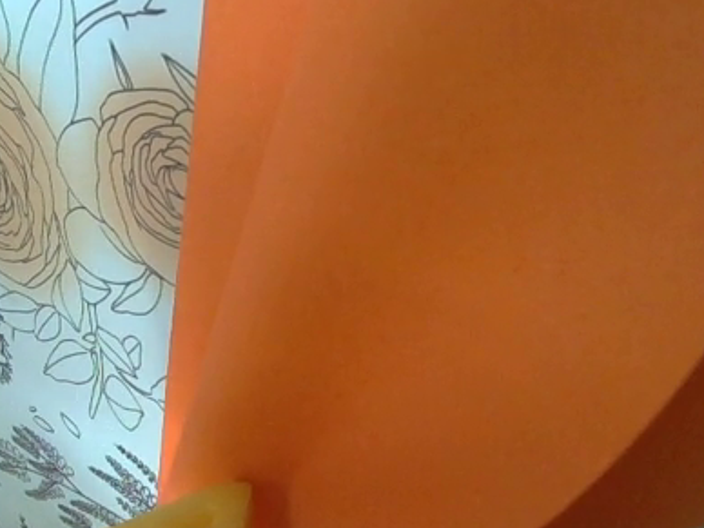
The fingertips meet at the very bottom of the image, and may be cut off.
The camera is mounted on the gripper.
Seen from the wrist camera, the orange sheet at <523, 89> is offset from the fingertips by two centimetres to the right.
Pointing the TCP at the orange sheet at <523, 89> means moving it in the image up.
